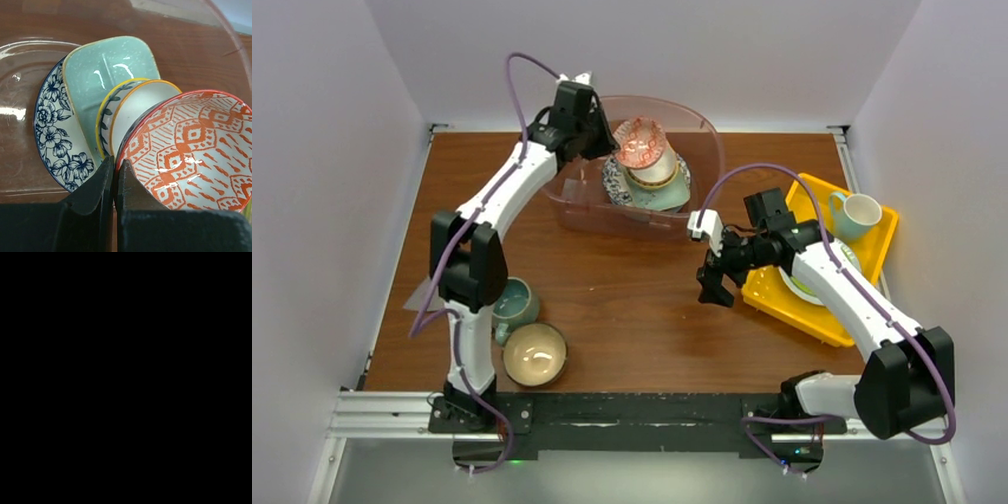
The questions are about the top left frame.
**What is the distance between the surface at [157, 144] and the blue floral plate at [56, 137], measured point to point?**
14.3 cm

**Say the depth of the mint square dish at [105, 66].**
27.7 cm

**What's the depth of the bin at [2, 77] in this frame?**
27.5 cm

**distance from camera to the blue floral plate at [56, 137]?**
26.3 cm

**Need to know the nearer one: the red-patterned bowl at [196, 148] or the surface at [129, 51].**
the red-patterned bowl at [196, 148]

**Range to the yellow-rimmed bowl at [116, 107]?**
20.8 cm

